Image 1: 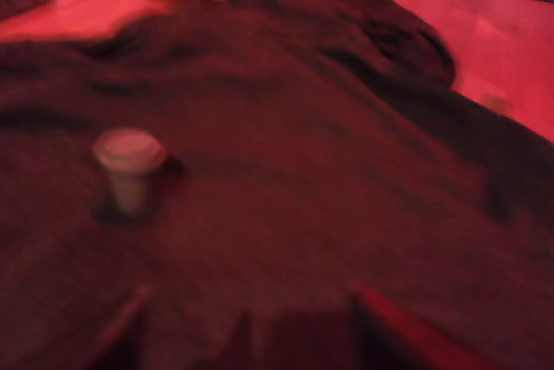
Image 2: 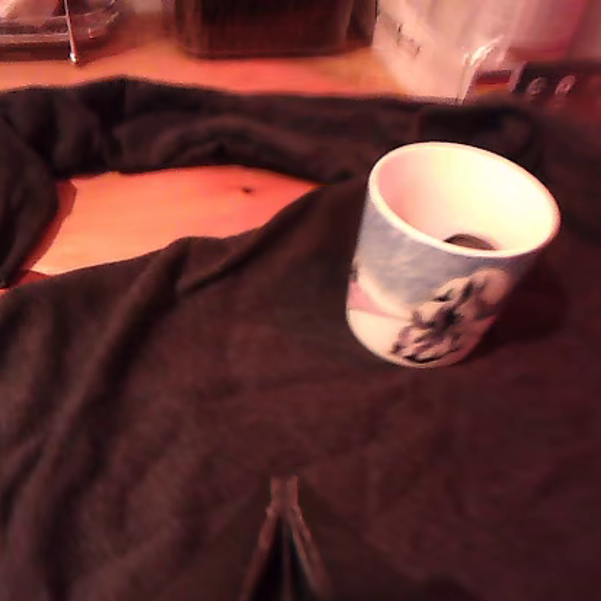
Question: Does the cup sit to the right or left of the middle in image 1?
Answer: Left.

